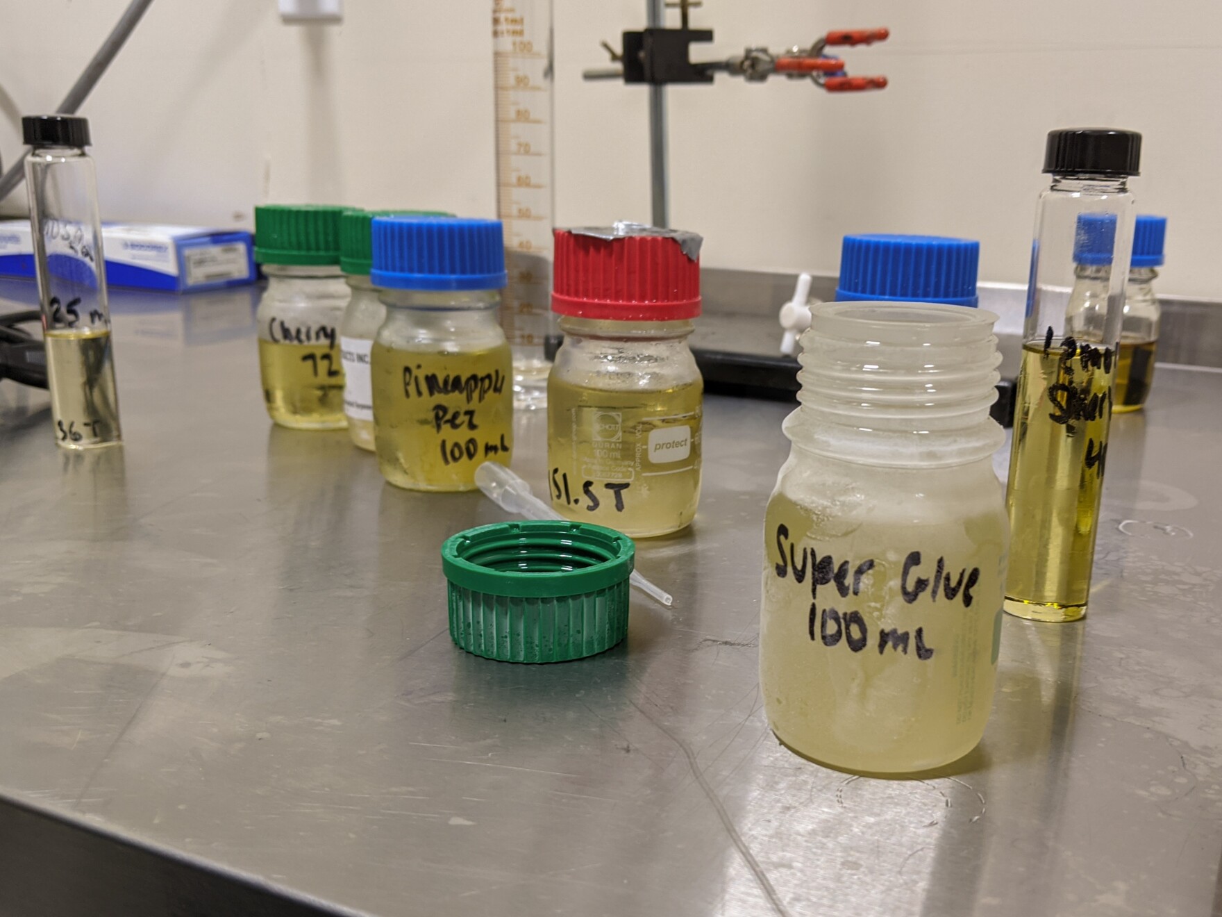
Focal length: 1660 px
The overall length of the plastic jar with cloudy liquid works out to 4.3 inches.
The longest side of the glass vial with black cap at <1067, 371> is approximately 5.5 inches.
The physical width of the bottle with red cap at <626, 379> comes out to 1.9 inches.
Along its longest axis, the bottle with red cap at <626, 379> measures 3.9 inches.
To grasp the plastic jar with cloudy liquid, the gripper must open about 2.3 inches.
